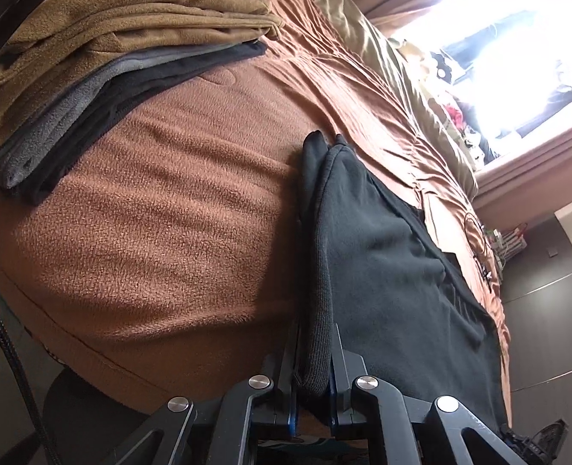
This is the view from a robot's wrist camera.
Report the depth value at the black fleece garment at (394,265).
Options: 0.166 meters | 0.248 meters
0.248 meters

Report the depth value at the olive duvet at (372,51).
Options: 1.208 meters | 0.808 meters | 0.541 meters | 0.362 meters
0.808 meters

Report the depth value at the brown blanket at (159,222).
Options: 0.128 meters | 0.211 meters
0.128 meters

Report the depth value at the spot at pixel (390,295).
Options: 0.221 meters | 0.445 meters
0.221 meters

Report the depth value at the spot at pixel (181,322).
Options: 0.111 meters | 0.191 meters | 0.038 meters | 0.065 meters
0.111 meters

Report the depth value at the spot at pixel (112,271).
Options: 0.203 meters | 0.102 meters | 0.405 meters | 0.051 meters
0.102 meters

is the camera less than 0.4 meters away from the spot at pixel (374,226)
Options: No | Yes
Yes

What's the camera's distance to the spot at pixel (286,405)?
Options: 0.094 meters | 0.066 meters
0.066 meters

